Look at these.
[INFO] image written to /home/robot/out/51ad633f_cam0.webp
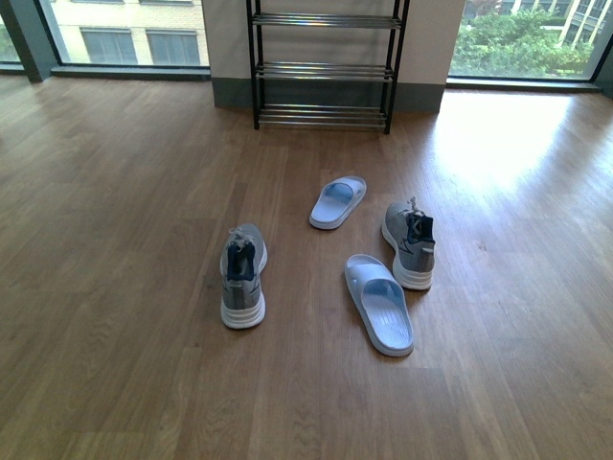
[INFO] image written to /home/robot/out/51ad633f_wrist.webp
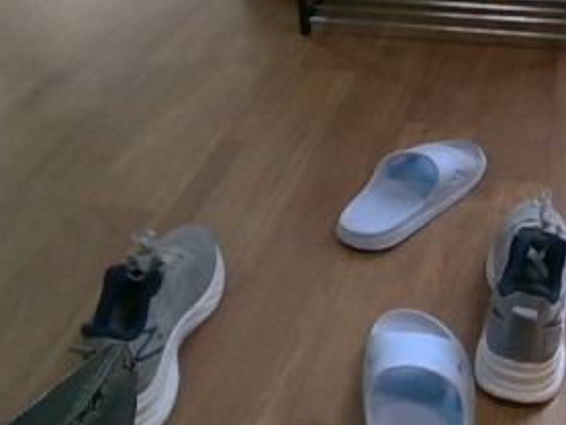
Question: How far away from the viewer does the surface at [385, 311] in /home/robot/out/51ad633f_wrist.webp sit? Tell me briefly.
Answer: 0.866 metres, roughly.

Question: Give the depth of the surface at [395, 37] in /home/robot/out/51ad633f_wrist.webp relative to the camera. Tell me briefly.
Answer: Maybe 1.457 metres.

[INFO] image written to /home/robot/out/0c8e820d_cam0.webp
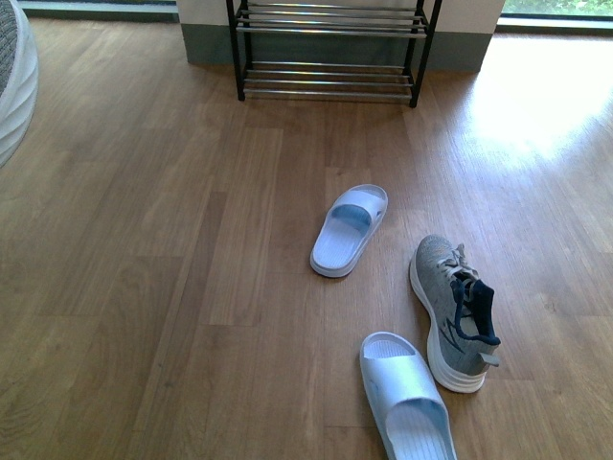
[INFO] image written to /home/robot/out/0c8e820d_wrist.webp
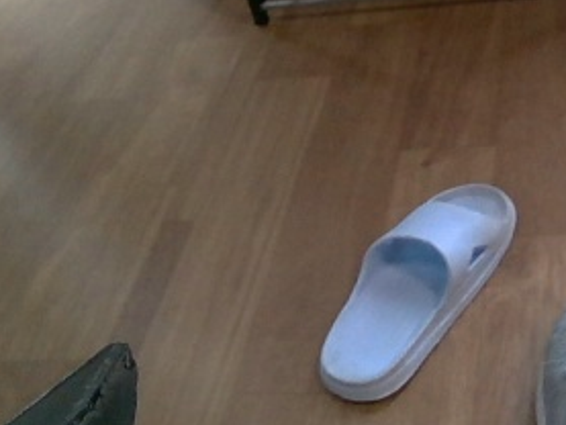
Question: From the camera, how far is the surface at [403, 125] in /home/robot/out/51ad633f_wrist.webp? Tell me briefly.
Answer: Around 1.187 metres.

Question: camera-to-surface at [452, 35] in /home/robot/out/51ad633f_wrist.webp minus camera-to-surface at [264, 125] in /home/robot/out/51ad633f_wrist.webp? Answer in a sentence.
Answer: The surface at [452, 35] in /home/robot/out/51ad633f_wrist.webp is farther by 0.234 metres.

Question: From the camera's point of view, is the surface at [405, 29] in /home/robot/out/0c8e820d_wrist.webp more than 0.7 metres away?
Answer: Yes

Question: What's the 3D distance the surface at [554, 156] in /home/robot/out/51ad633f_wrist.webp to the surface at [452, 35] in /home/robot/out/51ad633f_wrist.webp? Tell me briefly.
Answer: 0.445 metres

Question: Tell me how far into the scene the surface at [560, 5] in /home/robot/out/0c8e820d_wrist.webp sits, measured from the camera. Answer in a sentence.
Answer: That's 1.010 metres.

